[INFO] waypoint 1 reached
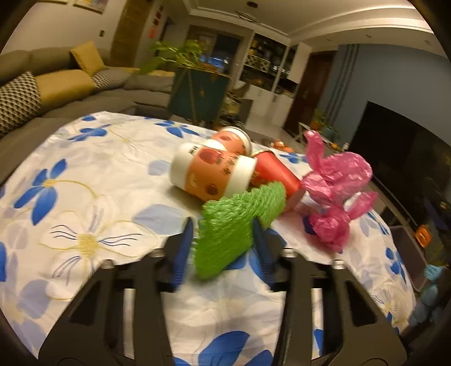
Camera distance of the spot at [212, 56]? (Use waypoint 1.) 376.4cm
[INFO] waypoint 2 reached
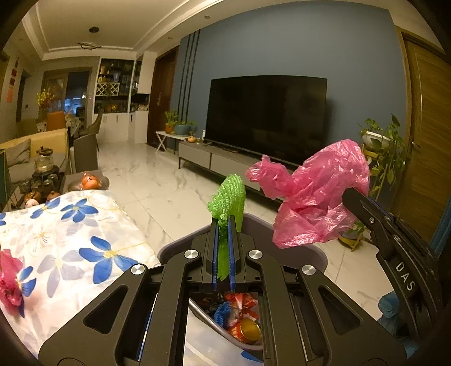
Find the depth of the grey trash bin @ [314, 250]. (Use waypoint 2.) 26.1cm
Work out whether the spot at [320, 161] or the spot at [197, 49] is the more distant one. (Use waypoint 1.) the spot at [197, 49]
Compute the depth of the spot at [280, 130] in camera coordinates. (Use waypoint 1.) 350.1cm
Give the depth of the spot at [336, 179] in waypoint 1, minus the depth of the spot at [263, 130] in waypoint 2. -138.9cm
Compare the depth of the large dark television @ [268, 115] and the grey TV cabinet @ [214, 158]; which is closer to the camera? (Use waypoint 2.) the large dark television
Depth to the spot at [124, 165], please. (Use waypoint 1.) 18.0cm
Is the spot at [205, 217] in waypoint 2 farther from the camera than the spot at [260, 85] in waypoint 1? no
